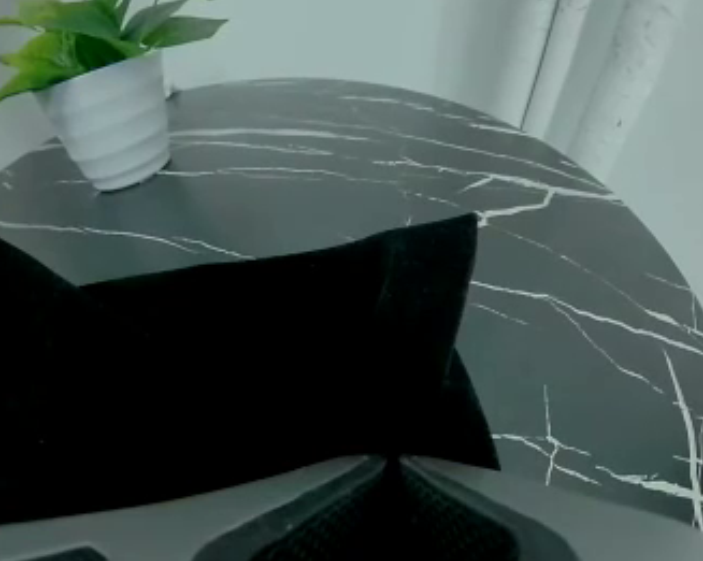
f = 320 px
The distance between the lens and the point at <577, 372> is 12.6 centimetres.
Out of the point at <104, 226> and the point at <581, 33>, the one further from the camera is the point at <581, 33>.
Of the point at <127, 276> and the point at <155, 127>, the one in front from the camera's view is the point at <127, 276>.
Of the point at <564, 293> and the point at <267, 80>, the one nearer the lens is the point at <564, 293>.
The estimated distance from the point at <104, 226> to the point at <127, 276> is 7.4 centimetres.
